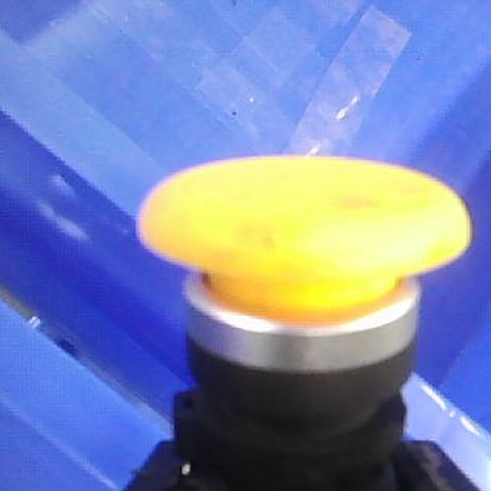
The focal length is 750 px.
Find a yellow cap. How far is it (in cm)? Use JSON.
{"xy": [299, 239], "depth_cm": 8.7}
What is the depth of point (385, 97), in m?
0.416
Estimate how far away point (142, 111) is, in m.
0.359
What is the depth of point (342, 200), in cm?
9.6
